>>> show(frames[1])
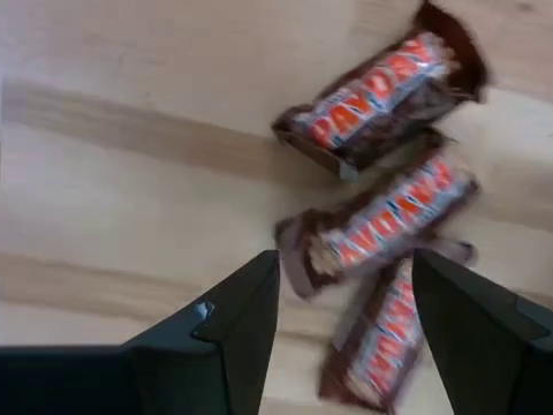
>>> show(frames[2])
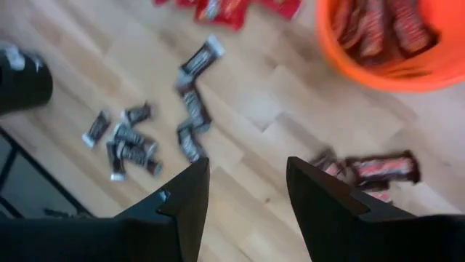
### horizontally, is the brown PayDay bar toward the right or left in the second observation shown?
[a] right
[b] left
b

